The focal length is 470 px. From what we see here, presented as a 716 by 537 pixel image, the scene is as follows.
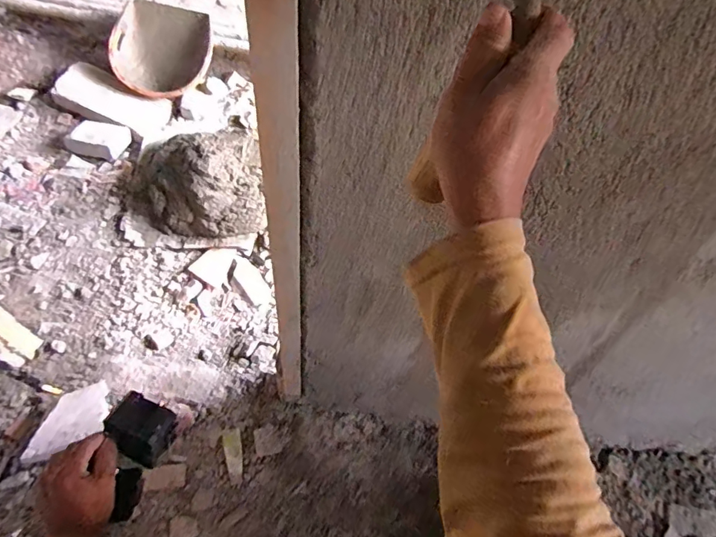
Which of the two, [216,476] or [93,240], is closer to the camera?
[216,476]

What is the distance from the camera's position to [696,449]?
1268 millimetres

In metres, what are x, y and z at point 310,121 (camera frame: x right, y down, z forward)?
(-0.047, -0.147, 0.461)

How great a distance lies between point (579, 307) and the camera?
70.8 centimetres

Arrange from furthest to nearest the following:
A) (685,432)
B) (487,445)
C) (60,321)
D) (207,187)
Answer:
(207,187) > (60,321) > (685,432) > (487,445)

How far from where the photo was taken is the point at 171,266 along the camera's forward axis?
161.0cm

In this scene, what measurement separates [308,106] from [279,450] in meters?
1.111

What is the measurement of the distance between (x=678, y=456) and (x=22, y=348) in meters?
1.818

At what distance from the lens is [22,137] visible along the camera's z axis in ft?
5.970

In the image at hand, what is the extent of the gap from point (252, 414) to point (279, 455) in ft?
0.453

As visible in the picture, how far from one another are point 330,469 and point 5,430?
893 millimetres

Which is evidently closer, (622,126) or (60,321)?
(622,126)

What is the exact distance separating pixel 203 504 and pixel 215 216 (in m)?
0.900

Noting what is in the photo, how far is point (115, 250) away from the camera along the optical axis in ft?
5.319

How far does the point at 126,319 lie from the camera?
1.497m

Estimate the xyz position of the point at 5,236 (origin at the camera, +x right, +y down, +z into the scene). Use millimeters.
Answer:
(-1224, -111, 1578)

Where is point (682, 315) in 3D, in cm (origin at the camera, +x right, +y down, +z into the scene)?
(47.3, 6.8, 70.6)

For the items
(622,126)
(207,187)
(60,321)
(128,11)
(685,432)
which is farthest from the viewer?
(128,11)

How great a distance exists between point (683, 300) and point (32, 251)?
1814mm

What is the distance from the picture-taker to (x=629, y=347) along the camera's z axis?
2.696ft

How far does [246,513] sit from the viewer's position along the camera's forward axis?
4.112ft

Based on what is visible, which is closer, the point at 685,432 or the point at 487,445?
the point at 487,445

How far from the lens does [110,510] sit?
19.86 inches
